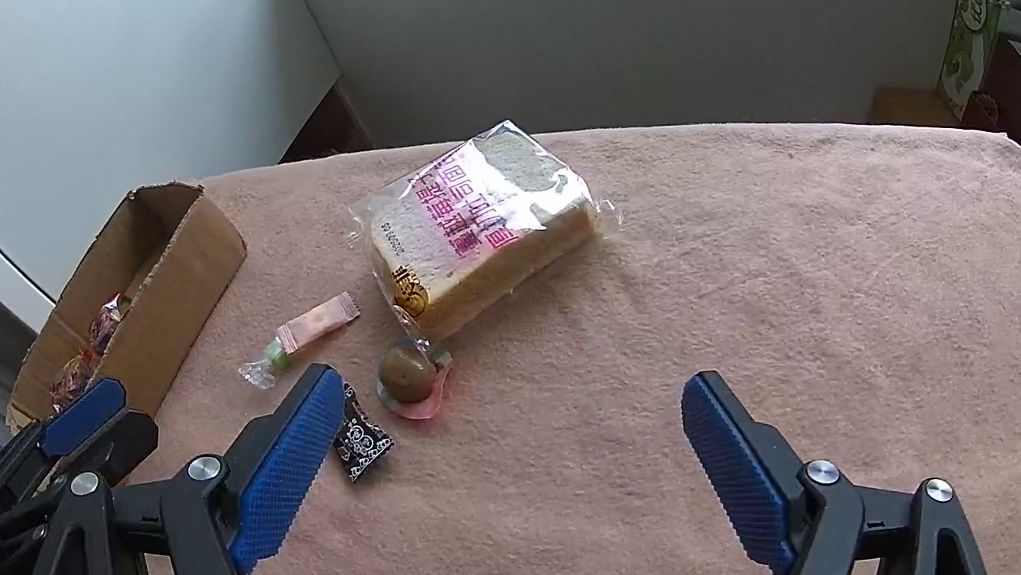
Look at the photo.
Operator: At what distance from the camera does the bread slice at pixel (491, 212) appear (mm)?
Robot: 230 mm
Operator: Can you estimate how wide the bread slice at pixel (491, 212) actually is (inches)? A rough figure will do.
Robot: 4 in
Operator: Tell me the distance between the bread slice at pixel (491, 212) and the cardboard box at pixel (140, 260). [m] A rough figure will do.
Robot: 0.37 m
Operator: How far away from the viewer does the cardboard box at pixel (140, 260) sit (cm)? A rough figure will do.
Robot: 35 cm
